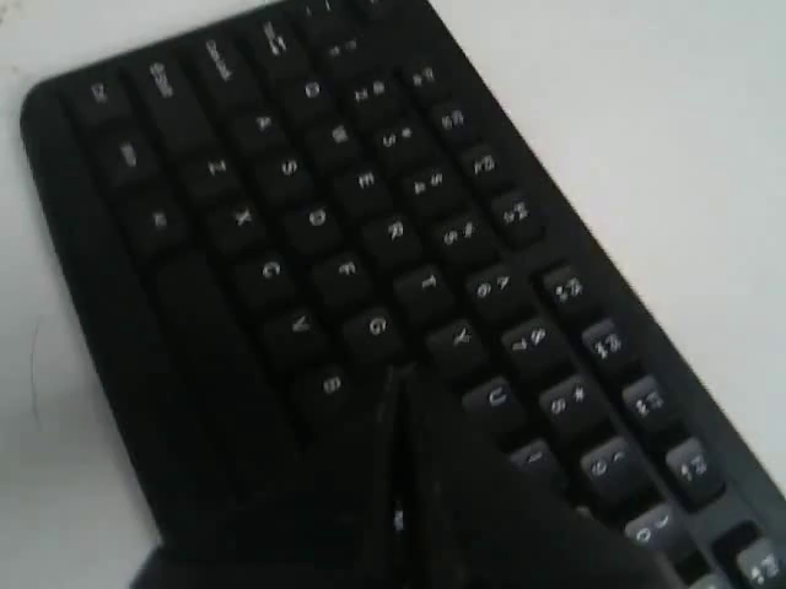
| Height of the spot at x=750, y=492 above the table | 0.8 in |
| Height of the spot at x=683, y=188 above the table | 0.0 in |
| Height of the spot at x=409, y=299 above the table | 0.8 in |
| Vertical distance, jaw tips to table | 2.3 in |
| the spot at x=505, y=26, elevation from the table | 0.0 in |
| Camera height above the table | 7.1 in |
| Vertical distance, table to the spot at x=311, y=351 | 0.8 in |
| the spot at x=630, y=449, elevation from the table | 0.8 in |
